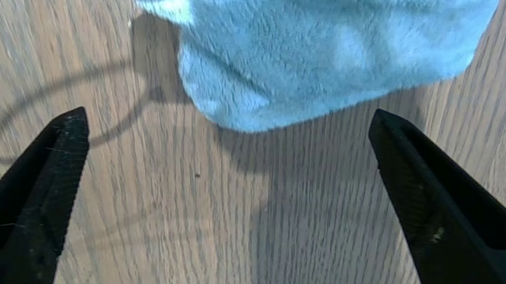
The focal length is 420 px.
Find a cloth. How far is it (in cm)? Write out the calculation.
Location: (330, 35)
Opposite edges: (163, 18), (490, 18)
Span in the image = 490 - 163 = 327 px
Physical span: about 12.2 cm
Distance from the camera = focal length * physical span / span in the image = 420 * 12.2 / 327 = 15.7 cm
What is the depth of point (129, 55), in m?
0.223
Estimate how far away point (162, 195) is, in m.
0.271
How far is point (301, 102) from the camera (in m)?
0.210
